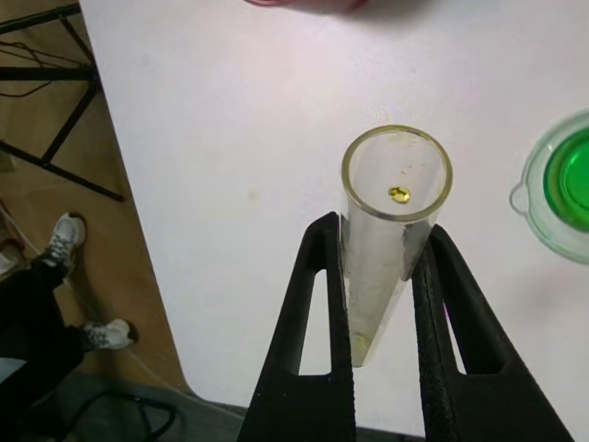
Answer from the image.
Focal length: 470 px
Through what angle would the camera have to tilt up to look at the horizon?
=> Around 55°.
